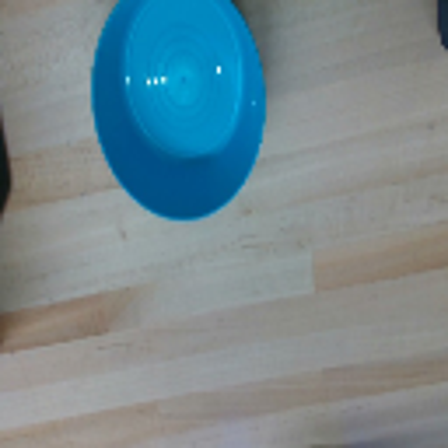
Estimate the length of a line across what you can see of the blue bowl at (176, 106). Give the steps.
Actual span ≈ 13.7 cm
Opposite edges: (92, 110), (264, 110)
Span in the image = 264 − 92 = 172 px
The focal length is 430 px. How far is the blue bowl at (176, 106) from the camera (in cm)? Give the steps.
Distance = focal length × actual span / span in the image = 430 × 13.7 / 172 = 34.2 cm
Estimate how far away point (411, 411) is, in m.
0.46
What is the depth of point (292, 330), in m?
0.43
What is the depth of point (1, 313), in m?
0.43
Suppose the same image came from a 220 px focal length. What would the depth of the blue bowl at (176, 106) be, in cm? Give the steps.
Distance = focal length × actual span / span in the image = 220 × 13.7 / 172 = 17.5 cm
